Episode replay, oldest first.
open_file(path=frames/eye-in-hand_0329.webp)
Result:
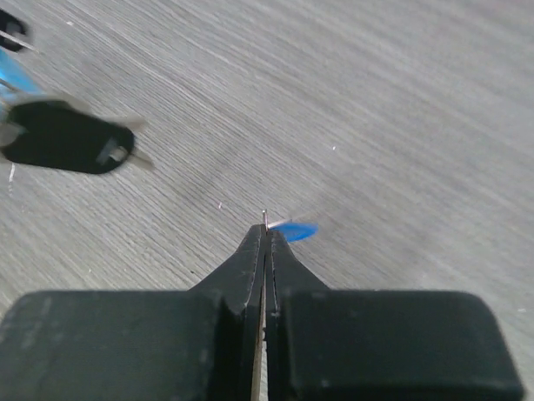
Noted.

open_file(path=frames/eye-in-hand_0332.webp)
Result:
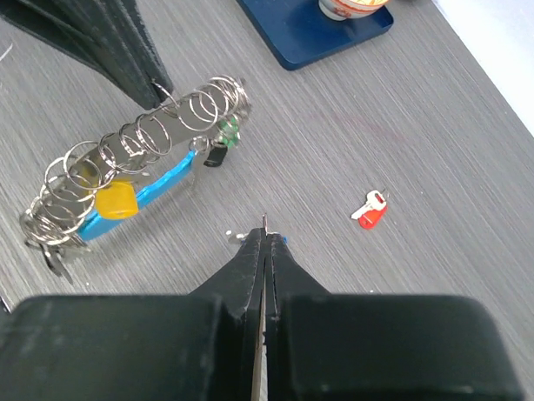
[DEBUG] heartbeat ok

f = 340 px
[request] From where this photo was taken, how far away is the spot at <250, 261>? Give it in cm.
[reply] 10.4
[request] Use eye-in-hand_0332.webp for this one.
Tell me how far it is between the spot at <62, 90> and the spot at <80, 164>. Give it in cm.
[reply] 23.3
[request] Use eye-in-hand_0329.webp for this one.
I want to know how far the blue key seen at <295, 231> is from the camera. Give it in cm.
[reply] 21.7
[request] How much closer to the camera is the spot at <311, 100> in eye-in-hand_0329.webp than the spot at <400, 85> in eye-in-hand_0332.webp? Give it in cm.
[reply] 24.5
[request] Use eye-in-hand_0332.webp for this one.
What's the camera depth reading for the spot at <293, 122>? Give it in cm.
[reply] 40.5
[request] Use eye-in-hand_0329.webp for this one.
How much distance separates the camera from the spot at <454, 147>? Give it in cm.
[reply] 21.2
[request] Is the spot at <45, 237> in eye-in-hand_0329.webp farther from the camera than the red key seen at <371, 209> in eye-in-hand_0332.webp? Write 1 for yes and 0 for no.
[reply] 0
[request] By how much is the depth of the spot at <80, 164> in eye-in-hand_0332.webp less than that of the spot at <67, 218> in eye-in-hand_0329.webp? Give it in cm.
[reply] 8.9
